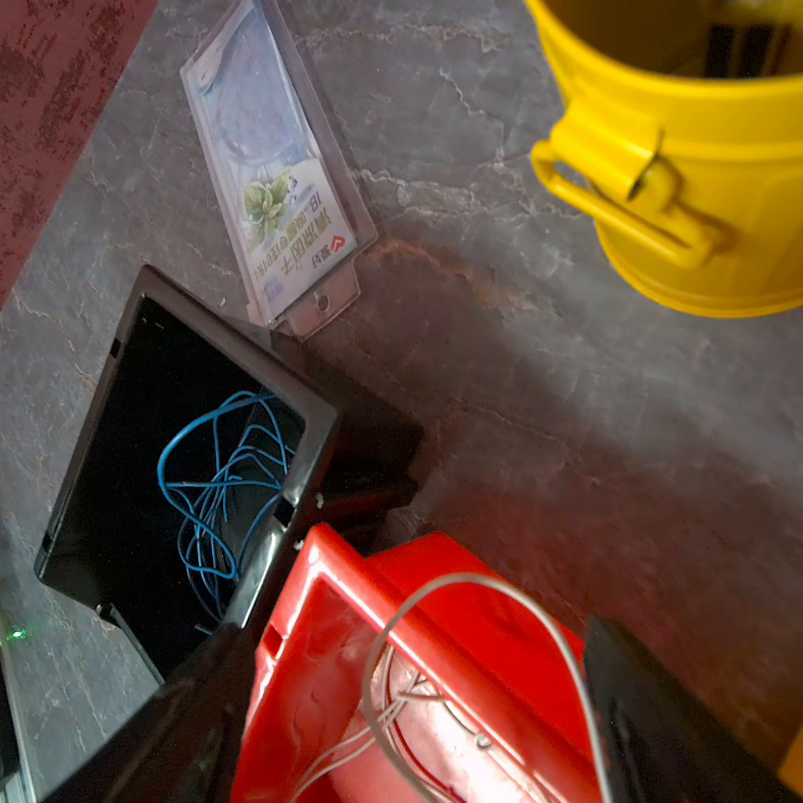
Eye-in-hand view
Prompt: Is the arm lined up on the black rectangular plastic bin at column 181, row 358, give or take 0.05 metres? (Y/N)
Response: N

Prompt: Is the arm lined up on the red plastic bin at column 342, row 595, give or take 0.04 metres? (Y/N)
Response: Y

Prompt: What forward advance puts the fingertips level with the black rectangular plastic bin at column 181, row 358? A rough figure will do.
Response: 13 centimetres

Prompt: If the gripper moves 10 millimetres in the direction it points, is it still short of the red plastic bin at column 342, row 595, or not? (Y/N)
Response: Y

